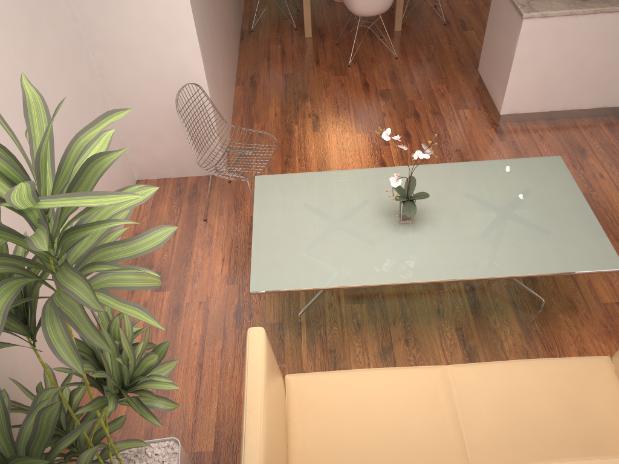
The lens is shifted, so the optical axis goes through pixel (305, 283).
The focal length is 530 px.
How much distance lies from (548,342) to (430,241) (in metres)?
0.94

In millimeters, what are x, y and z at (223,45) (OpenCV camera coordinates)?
(-692, -2010, 4500)

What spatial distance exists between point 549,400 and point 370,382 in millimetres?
781

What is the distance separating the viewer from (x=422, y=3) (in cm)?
608

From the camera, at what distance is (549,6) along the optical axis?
3819mm

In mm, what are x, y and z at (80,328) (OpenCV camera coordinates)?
(-574, 114, 1362)

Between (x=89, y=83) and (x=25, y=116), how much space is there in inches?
94.0

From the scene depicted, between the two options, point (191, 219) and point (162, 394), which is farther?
point (191, 219)

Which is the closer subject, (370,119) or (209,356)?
(209,356)

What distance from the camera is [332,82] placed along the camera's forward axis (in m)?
5.04

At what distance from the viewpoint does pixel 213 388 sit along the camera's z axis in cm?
296

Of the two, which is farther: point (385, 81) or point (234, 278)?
point (385, 81)

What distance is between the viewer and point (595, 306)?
3179mm

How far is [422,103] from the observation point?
472 centimetres

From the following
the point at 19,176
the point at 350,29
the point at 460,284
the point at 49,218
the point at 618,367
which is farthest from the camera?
the point at 350,29

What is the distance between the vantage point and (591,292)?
325 centimetres

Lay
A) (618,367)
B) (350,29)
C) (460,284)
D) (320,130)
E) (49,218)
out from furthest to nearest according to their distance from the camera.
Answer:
1. (350,29)
2. (320,130)
3. (460,284)
4. (618,367)
5. (49,218)

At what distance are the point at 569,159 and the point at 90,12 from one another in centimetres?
352

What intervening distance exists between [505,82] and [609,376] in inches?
107

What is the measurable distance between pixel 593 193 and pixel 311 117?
7.65 feet

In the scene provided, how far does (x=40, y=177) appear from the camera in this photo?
126 cm

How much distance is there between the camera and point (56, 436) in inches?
85.0

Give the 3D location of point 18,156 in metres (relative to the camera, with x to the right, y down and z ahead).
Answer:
(-1.36, -0.60, 2.53)
